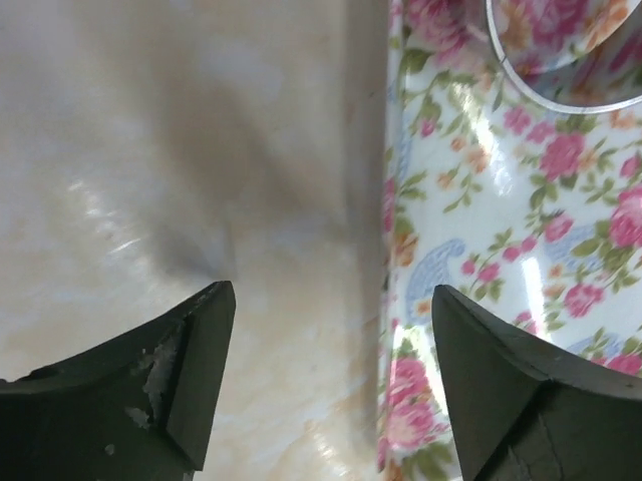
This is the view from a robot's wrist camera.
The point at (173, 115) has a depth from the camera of 0.128 m.
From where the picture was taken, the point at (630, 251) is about 0.182 m away.
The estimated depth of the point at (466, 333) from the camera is 0.108 m.
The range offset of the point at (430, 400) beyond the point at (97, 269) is 0.055 m.
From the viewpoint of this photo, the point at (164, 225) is 0.143 m away.
